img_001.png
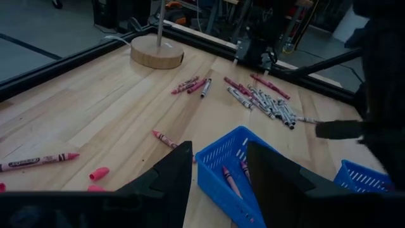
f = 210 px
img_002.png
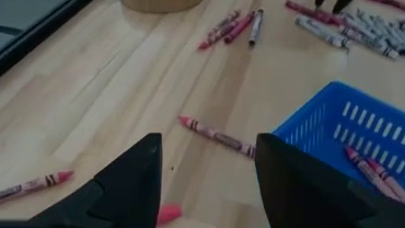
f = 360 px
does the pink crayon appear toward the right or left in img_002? Left
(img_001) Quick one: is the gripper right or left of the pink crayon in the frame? Right
